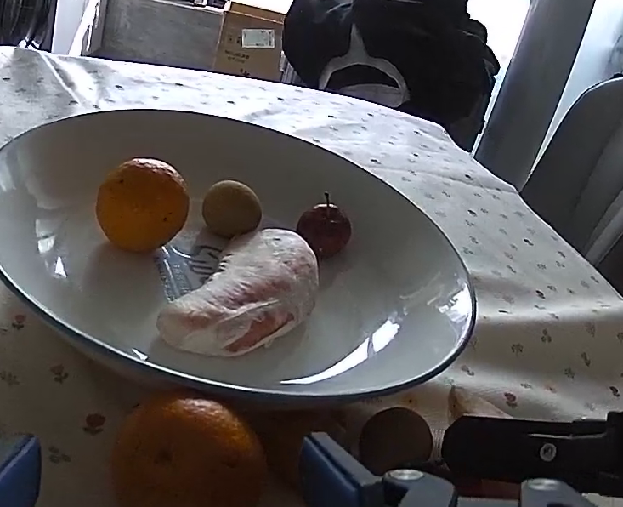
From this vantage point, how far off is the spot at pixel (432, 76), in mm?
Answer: 1191 millimeters.
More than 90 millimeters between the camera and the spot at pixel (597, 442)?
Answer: Yes.
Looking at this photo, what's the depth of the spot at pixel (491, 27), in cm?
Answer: 170.6 centimeters.
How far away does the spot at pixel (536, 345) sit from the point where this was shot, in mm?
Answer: 304 millimeters.
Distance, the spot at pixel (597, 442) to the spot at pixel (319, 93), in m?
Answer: 0.481 meters.
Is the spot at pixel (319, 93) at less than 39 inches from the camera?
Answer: Yes.
